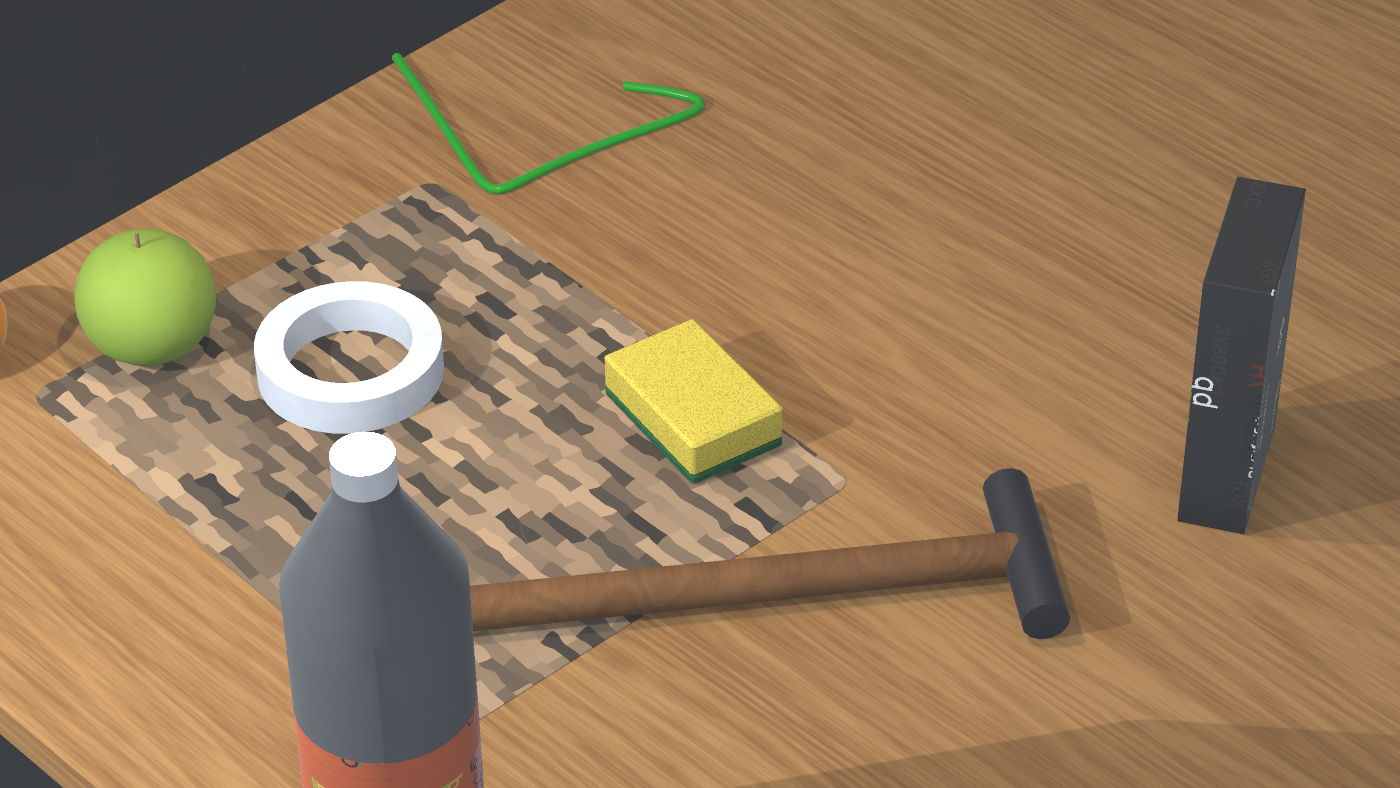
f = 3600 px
width of the sponge near <693, 401> in scene - 0.07 metres
the hammer near <808, 574> distance from viewpoint - 1.97 metres
